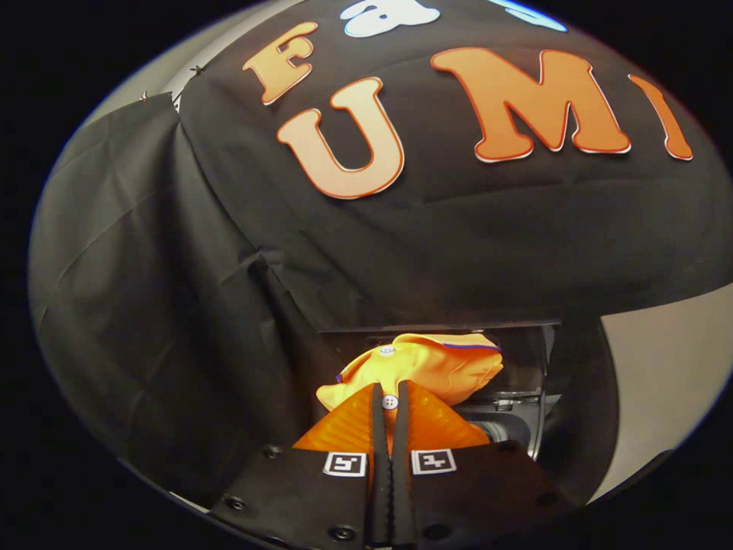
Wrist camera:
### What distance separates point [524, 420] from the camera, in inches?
11.7 in

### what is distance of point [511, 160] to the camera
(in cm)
41.6 cm

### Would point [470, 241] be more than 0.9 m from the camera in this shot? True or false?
false

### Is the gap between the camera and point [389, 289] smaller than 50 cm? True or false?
false

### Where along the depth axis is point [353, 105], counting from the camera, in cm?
46.5 cm

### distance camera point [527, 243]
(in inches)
20.8 in

